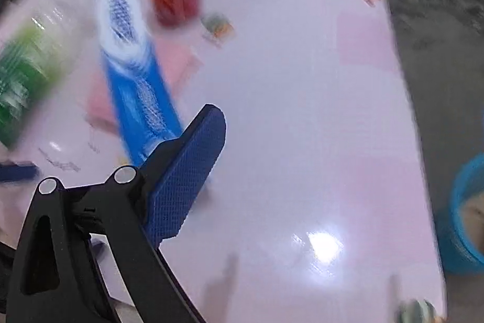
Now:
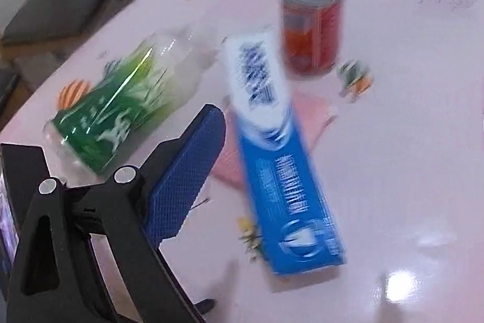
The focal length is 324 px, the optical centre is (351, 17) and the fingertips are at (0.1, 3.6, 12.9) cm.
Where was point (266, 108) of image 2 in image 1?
[129, 45]
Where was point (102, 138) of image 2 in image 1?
[5, 104]
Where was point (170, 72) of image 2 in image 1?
[60, 42]
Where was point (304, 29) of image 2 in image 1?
out of view
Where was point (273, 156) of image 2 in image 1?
[134, 83]
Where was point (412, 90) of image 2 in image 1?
[271, 30]
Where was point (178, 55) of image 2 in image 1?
[66, 27]
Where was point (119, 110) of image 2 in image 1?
[17, 78]
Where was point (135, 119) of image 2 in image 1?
[33, 86]
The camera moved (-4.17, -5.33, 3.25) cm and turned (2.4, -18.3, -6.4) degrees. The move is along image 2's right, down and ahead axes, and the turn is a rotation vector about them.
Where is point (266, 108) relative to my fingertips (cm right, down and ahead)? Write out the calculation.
Match in image 1: (129, 45)
Lens distortion: too large to triangulate
Depth: about 23.7 cm
Right of the camera: about -6.6 cm
Down from the camera: about 7.0 cm
From the fingertips = (right, down, depth) - fingertips = (-6.6, 7.0, 23.7) - (0.1, 3.6, 12.9) = (-6.7, 3.4, 10.8) cm
Between the fingers? no
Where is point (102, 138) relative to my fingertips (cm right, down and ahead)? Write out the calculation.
Match in image 1: (5, 104)
Lens distortion: too large to triangulate
Depth: about 20.4 cm
Right of the camera: about -21.7 cm
Down from the camera: about 10.5 cm
From the fingertips = (right, down, depth) - fingertips = (-21.7, 10.5, 20.4) - (0.1, 3.6, 12.9) = (-21.8, 6.9, 7.5) cm
Between the fingers? no
